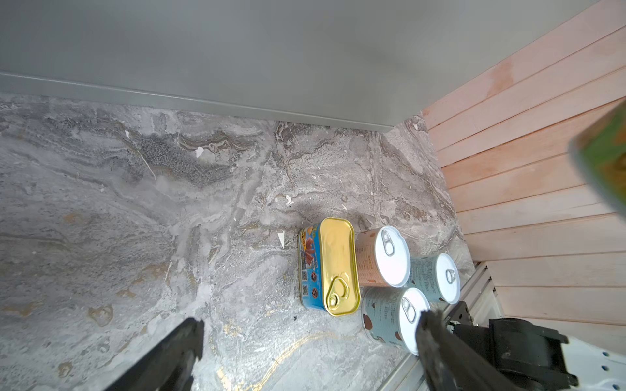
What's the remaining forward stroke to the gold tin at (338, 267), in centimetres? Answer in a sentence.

Only counting the approach direction, the gold tin at (338, 267) is forward of the fingertip plane by 13.0 centimetres.

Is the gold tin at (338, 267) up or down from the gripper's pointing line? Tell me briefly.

The gripper should go down.

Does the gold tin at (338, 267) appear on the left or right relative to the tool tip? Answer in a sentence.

With respect to the fingers, the gold tin at (338, 267) is located on the right.

